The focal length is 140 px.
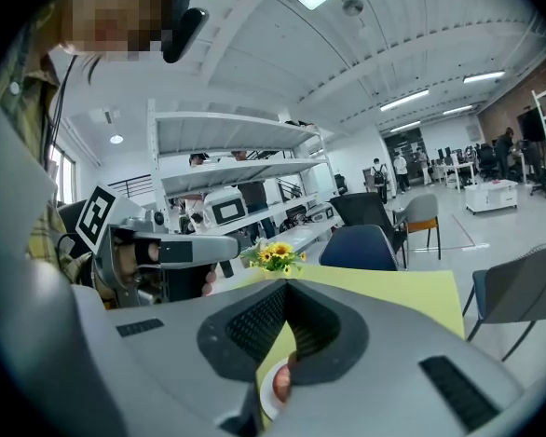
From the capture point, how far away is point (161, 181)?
0.71 m

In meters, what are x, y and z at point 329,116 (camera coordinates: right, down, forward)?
(1.546, -2.868, 3.207)

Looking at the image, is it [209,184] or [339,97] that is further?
[339,97]

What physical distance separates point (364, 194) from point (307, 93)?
260.4 cm

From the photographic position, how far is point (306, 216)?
2.11 m

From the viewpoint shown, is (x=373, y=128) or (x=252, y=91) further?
(x=373, y=128)

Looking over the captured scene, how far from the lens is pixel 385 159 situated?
12.564 ft

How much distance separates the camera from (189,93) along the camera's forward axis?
50.65 inches

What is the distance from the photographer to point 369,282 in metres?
0.38

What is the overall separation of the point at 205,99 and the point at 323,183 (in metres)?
5.08

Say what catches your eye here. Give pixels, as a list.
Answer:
- apple (282, 384)

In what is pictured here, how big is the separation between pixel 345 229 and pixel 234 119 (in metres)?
1.21

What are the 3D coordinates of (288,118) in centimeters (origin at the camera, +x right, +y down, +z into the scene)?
(24.5, -177.1, 215.0)

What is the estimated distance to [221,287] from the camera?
2.832 feet

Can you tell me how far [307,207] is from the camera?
2.39 meters

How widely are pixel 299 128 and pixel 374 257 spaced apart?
63.92 inches

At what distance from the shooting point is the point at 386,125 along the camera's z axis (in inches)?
150.84

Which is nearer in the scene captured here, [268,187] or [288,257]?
[288,257]
